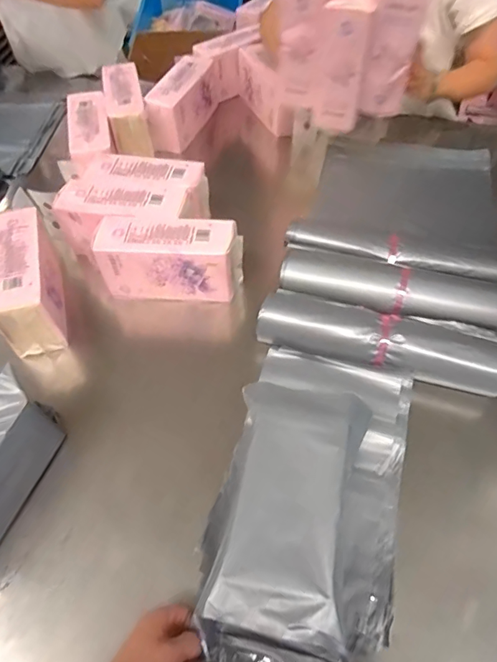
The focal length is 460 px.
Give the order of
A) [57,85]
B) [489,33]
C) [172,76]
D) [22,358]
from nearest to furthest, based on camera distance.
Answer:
1. [22,358]
2. [489,33]
3. [172,76]
4. [57,85]

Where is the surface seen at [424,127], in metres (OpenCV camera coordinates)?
(0.476, -0.550, 1.234)

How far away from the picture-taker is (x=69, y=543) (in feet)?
2.131

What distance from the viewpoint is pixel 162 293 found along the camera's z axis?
34.47 inches

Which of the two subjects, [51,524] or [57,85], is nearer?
[51,524]

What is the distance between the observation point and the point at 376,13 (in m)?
0.799

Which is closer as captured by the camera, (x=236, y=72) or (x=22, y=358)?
(x=22, y=358)

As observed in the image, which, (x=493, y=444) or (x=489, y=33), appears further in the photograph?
(x=489, y=33)

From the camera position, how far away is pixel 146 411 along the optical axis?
76.2 centimetres

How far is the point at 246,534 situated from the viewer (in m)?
0.548

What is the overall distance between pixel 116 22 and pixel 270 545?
1.558 meters

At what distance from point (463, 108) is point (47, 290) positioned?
2.464 metres

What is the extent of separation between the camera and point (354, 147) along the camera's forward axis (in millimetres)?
1161

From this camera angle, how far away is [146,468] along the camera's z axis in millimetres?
713

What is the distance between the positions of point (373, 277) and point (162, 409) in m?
0.439

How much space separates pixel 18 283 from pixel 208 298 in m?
0.326

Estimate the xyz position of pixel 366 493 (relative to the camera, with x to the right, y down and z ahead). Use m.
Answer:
(0.171, 0.235, 0.659)

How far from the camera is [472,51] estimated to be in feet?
3.414

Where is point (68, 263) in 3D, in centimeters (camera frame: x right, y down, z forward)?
(-41.8, -15.7, 105.8)

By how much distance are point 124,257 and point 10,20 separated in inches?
39.59

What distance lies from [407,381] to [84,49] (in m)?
1.383

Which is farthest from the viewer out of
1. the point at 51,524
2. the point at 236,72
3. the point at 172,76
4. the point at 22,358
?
the point at 236,72

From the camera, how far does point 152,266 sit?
32.37 inches
